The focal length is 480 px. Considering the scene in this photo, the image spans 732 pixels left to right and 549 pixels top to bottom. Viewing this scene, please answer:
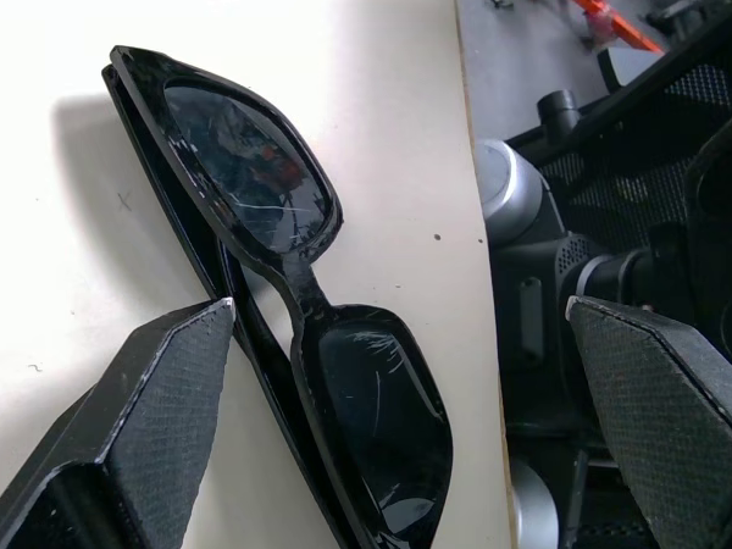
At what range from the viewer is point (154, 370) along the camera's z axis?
66mm

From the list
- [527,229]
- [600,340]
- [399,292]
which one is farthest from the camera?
[527,229]

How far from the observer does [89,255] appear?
0.358 ft

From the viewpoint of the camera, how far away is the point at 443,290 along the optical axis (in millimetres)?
160

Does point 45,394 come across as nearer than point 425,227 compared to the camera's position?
Yes

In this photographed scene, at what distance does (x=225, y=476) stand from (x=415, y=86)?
0.15 metres

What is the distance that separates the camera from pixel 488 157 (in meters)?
0.35

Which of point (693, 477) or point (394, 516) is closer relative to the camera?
point (693, 477)

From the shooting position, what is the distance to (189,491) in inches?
2.98

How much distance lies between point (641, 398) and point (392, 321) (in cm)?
6.9

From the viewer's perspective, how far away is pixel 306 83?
0.16 meters

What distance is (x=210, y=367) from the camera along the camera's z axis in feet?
0.29

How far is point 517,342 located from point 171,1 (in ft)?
0.77

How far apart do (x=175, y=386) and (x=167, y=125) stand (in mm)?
63

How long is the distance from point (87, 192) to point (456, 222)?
0.12 meters

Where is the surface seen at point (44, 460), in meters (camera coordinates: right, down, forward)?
(-0.039, 0.022, 0.056)

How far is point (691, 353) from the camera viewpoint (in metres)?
0.07

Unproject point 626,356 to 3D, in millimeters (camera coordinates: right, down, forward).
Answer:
(44, 14, 81)

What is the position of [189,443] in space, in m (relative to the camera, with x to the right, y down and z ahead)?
(-0.029, 0.027, 0.077)

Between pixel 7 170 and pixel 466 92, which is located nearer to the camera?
pixel 7 170

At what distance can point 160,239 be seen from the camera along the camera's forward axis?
0.12m

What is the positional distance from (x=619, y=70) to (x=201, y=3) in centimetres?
48.0

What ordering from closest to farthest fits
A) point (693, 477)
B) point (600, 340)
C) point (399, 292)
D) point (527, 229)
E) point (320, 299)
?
point (693, 477), point (600, 340), point (320, 299), point (399, 292), point (527, 229)
